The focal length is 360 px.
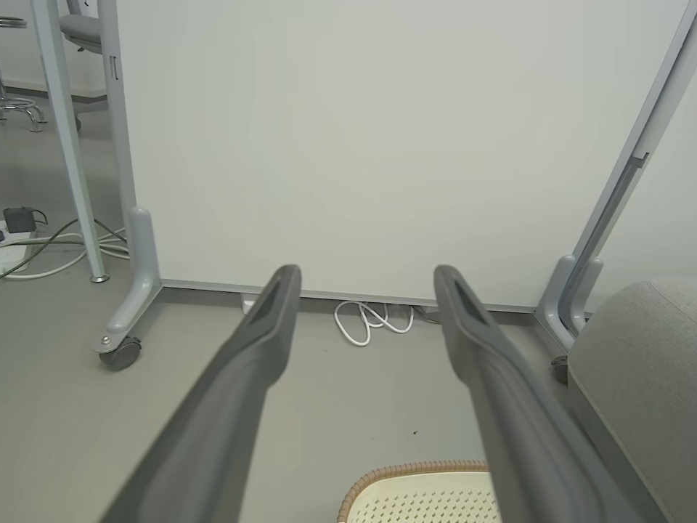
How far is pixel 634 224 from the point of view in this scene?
2.531 feet

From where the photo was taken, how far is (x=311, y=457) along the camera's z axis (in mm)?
588

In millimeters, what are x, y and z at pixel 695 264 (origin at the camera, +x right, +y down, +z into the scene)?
(908, 10, 831)

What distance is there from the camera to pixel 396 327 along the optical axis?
0.89 meters

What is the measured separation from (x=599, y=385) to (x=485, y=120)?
51.7 centimetres

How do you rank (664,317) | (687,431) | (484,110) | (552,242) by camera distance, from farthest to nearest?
(552,242), (484,110), (664,317), (687,431)

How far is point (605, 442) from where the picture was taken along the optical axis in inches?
21.62

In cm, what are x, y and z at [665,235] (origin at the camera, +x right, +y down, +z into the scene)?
(77.5, -6.2, 78.7)

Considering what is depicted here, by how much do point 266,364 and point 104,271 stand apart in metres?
1.02

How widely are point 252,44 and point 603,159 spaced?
0.72m

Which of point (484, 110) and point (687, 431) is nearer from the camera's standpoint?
point (687, 431)

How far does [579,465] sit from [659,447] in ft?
1.98

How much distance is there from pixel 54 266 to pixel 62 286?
102 millimetres

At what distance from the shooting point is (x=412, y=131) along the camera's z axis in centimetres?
65.7

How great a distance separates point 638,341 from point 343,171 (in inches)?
22.91

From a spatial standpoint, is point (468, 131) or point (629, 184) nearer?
point (468, 131)

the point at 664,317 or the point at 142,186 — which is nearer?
the point at 664,317

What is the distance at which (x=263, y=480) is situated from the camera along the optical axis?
55.0 cm

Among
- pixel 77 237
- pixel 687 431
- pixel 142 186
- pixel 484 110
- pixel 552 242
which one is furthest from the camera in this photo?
pixel 77 237

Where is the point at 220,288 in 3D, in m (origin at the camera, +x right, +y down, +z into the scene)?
(-0.291, 0.061, 0.836)

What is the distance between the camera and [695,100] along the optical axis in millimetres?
619

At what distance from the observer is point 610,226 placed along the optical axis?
0.77m

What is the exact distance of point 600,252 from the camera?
81.4 cm
